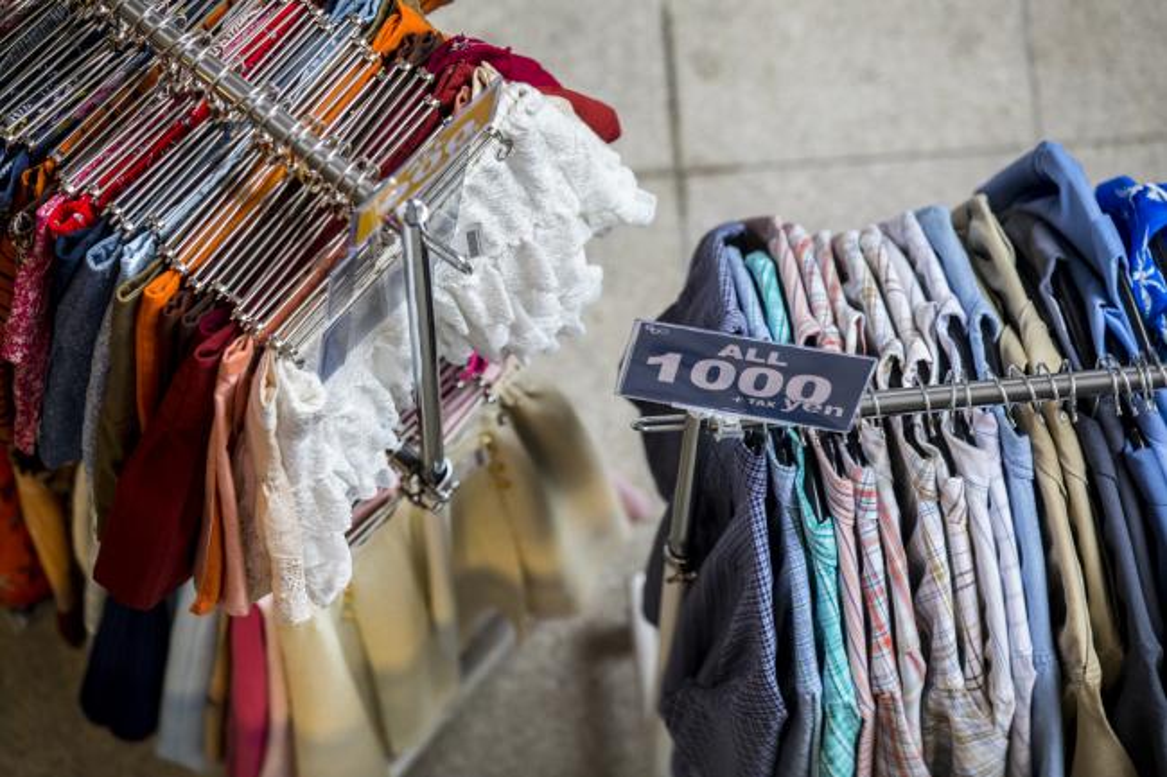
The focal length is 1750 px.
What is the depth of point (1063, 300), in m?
1.817
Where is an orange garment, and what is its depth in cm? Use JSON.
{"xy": [219, 494], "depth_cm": 166.3}
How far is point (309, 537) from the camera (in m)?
1.679
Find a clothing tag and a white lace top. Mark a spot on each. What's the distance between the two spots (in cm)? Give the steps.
Clothing tag: pixel (744, 377), depth ≈ 161.9 cm
White lace top: pixel (469, 314), depth ≈ 170.2 cm
Offset across the image ≈ 26.7 cm
Depth offset = 170.2 - 161.9 = 8.3 cm
Total distance = sqrt(offset across the image^2 + depth offset^2) = sqrt(26.7^2 + 8.3^2) = 28.0 cm
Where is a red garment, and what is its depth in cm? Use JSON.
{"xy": [166, 481], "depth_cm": 167.5}
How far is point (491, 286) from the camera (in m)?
1.686
